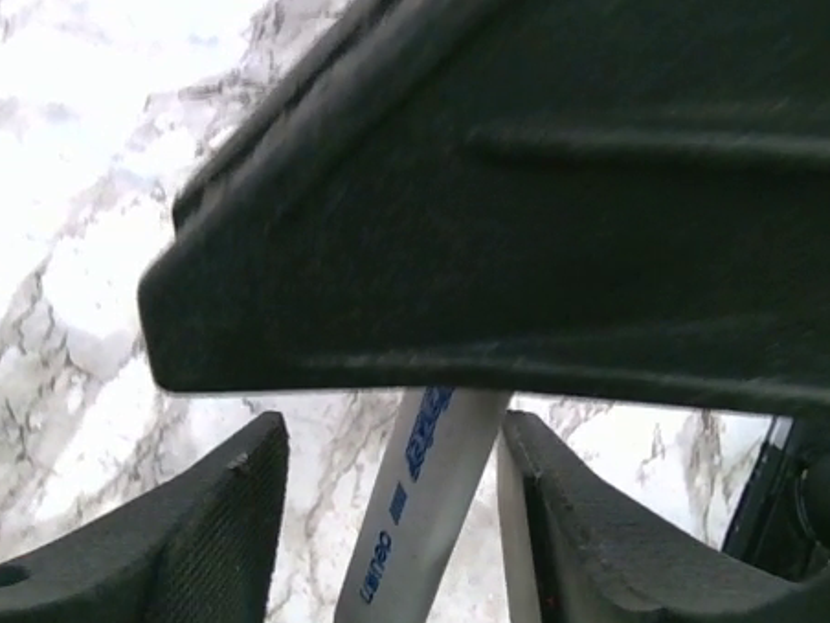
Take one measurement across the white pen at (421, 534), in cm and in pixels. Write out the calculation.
Real span ≈ 1.2 cm
Edges: (366, 513), (453, 547)
Span in pixels = sqrt((453 - 366)^2 + (547 - 513)^2) = 93 px
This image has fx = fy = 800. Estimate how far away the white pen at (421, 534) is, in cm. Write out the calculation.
Distance = focal length * real span / span in pixels = 800 * 1.2 / 93 = 10.3 cm
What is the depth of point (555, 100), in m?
0.07
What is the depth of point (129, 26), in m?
0.38
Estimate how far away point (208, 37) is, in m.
0.39
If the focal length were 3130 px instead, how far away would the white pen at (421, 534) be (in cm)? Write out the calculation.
Distance = focal length * real span / span in pixels = 3130 * 1.2 / 93 = 40.4 cm
